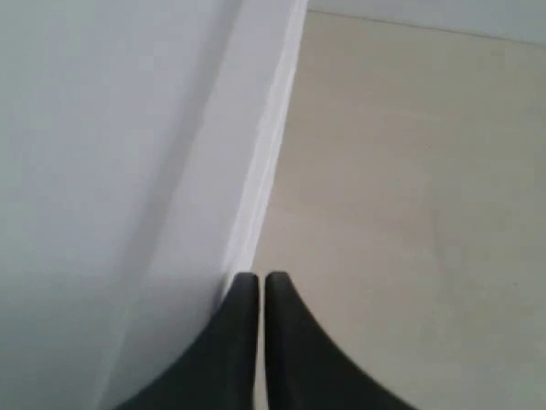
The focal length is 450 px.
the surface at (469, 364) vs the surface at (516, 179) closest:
the surface at (469, 364)
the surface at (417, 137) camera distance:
38 centimeters
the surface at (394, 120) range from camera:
39 centimeters
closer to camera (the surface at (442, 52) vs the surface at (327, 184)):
the surface at (327, 184)
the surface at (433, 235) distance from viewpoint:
35 centimeters
